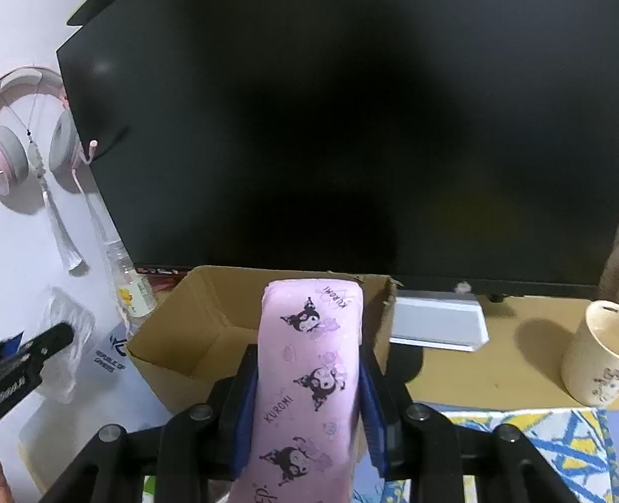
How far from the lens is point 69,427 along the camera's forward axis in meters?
0.262

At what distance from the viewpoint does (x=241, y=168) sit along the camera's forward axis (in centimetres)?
27.9

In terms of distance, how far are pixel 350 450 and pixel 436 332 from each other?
10.62 inches

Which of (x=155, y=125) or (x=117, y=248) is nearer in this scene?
(x=155, y=125)

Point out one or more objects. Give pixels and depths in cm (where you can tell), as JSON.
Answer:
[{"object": "clear box", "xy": [81, 327]}, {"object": "pink Kuromi pencil case", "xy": [305, 418], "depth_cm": 8.8}, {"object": "white box", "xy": [440, 323], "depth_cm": 31.2}, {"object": "large black monitor", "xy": [360, 117], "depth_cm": 22.4}, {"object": "cream mug", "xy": [611, 358]}]

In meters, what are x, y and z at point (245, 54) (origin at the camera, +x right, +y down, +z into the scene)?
(-0.052, -0.163, 0.213)

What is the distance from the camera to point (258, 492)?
0.072 metres

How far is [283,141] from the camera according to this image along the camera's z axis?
0.831 feet

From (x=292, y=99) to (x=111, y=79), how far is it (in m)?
0.212

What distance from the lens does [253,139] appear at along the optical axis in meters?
0.259

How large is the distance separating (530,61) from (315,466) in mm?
272

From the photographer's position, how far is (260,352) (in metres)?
0.106

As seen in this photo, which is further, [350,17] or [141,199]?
[141,199]

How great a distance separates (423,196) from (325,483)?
8.96 inches

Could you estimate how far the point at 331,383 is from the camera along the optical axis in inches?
3.73

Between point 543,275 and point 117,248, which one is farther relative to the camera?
point 117,248

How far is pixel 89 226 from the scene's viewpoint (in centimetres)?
44.3

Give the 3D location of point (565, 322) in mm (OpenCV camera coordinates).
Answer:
(364, 92, 319)
